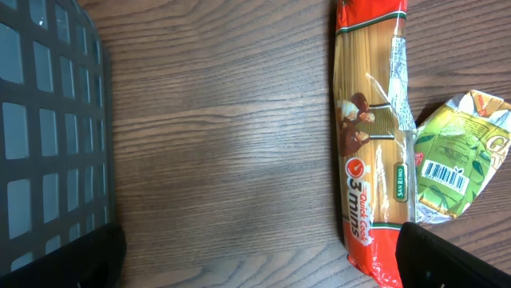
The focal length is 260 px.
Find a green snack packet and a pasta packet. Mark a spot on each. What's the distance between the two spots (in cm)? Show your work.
Green snack packet: pixel (461, 143), depth ≈ 23.4 cm
Pasta packet: pixel (375, 121), depth ≈ 22.3 cm
Gap in the image plane ≈ 8.7 cm
Depth gap = 23.4 - 22.3 = 1.1 cm
Distance = √(gap in the image plane² + depth gap²) = √(8.7² + 1.1²) = 8.8 cm
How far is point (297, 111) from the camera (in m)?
0.27
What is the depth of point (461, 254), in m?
0.07
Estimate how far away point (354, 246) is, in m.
0.24
